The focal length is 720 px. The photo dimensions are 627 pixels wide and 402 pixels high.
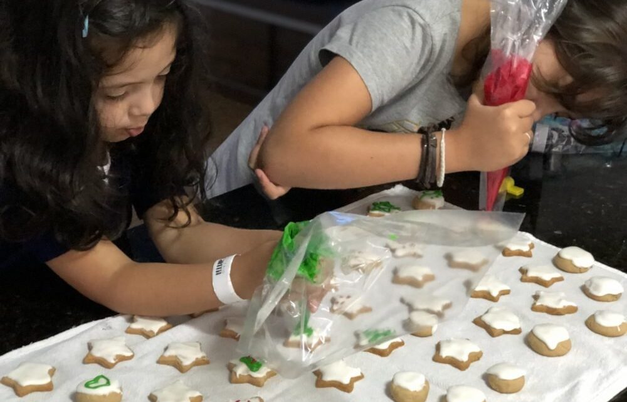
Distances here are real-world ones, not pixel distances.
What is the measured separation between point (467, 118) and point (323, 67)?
0.76 feet

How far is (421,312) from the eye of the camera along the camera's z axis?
708mm

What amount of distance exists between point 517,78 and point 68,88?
1.73ft

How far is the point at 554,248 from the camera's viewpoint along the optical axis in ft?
3.18

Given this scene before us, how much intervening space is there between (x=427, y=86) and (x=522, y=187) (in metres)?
0.24

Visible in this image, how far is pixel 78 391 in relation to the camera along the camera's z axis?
0.69 metres

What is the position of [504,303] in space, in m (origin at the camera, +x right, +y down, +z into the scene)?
(0.23, 0.12, 0.86)

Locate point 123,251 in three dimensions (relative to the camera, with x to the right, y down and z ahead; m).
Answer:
(-0.26, 0.07, 1.00)

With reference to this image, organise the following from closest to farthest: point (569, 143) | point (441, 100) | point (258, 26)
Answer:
point (441, 100)
point (569, 143)
point (258, 26)

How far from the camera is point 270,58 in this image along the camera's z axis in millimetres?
3062

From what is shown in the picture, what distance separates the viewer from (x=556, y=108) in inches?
38.6

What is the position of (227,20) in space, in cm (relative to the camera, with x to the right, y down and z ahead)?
(-39, -82, 327)

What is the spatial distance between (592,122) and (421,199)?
0.33 meters

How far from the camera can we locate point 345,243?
2.29 ft

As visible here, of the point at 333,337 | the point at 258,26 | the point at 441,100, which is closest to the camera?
the point at 333,337

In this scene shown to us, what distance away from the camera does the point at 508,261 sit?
94 cm

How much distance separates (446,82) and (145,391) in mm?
599

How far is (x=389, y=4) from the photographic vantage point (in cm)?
98

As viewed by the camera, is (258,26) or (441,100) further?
(258,26)

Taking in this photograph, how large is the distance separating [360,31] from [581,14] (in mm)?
277

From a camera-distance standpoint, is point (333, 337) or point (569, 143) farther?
point (569, 143)

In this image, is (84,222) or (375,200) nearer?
(84,222)

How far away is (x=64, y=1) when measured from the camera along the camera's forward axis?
2.32 ft
